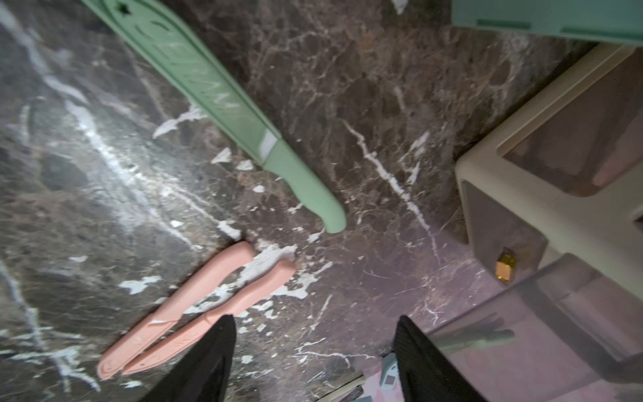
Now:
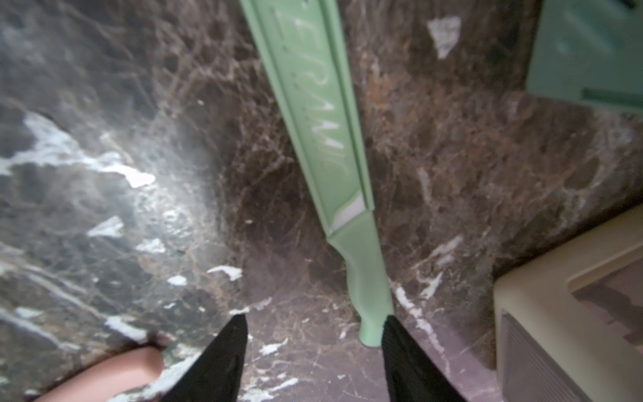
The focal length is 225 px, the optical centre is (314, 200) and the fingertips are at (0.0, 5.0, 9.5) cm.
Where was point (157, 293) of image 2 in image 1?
[247, 200]
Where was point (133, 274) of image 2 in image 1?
[234, 187]
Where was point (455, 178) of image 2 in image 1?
[418, 90]
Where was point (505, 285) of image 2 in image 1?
[460, 161]
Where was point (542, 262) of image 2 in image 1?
[483, 141]
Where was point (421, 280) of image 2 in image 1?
[406, 169]
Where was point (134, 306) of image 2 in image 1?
[234, 211]
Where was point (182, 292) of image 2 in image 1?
[261, 197]
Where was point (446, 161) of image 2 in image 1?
[411, 79]
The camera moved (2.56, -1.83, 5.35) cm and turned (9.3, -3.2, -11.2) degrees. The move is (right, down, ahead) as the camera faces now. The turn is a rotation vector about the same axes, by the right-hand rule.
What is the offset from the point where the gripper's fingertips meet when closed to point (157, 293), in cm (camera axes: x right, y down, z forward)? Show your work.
In image 1: (247, 200)
Lens distortion: small
Without the rotation = (247, 200) rotated by (-9.3, 3.2, 11.2) degrees = (258, 225)
Disparity in x = 258 - 157 = 101 px
Pixels from centre = 258 - 314 = -56 px
Depth = (focal length × move right - pixels from centre × move ahead) / disparity = (225 × 2.56 - (-56) × 5.35) / 101 = (576 - (-299.6)) / 101 = 875.6 / 101 = 8.7 cm
Right of the camera ≈ -6.0 cm
Down from the camera ≈ 3.4 cm
From the fingertips = (right, down, depth) - fingertips = (-6.0, 3.4, 8.7) - (0.0, 5.0, 9.5) = (-6.0, -1.6, -0.8) cm
Is that point where the fingertips would close? no
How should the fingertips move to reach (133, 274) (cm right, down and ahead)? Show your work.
In image 1: (234, 187)
Lens distortion: small
Without the rotation = (234, 187) rotated by (-9.3, 3.2, 11.2) degrees = (248, 209)
Disparity in x = 248 - 133 = 115 px
Pixels from centre = 248 - 314 = -66 px
Depth = (focal length × move right - pixels from centre × move ahead) / disparity = (225 × 2.56 - (-66) × 5.35) / 115 = (576 - (-353.1)) / 115 = 929.1 / 115 = 8.1 cm
Right of the camera ≈ -6.5 cm
Down from the camera ≈ 2.5 cm
From the fingertips = (right, down, depth) - fingertips = (-6.5, 2.5, 8.1) - (0.0, 5.0, 9.5) = (-6.5, -2.5, -1.4) cm
Is that point where the fingertips would close? no
